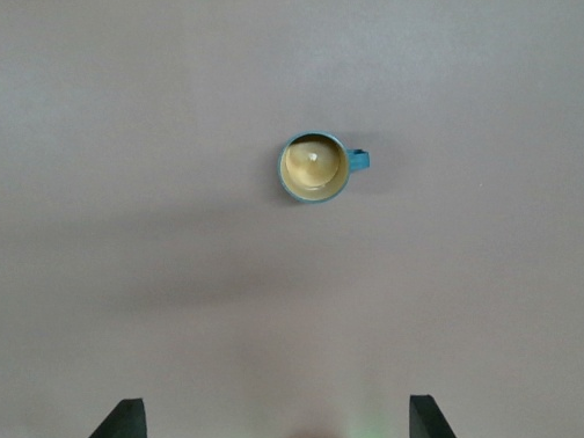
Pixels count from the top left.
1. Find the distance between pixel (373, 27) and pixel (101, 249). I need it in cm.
47.2 cm.
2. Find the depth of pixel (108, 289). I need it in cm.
65.4 cm.
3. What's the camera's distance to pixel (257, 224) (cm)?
62.4 cm.
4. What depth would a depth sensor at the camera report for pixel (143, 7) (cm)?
56.8 cm.
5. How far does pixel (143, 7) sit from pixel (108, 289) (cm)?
38.2 cm.
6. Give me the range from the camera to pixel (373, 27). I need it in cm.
56.1 cm.
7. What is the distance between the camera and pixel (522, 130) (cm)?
58.0 cm.
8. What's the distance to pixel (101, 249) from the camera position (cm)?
64.1 cm.
